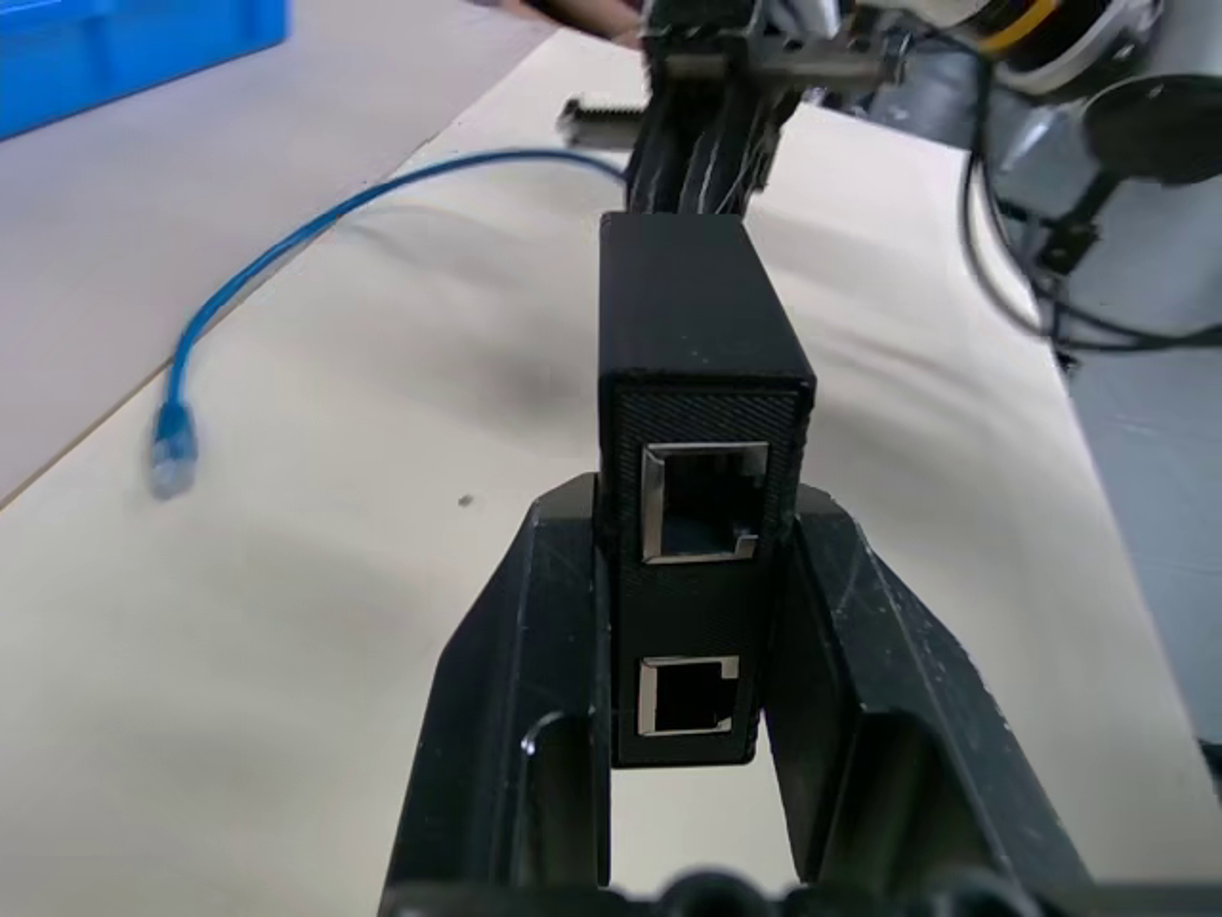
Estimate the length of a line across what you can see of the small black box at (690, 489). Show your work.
Real size ~ 1.9 cm
Edges: (600, 489), (795, 491)
Apparent size = sqrt((795 - 600)**2 + (491 - 489)**2) = 195 px
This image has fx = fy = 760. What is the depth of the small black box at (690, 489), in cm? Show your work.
Distance = focal length * real size / apparent size = 760 * 1.9 / 195 = 7.4 cm
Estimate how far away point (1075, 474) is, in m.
0.336
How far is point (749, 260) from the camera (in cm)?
8.8
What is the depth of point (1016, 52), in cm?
27.4
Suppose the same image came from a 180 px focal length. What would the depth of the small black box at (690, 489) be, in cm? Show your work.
Distance = focal length * real size / apparent size = 180 * 1.9 / 195 = 1.8 cm
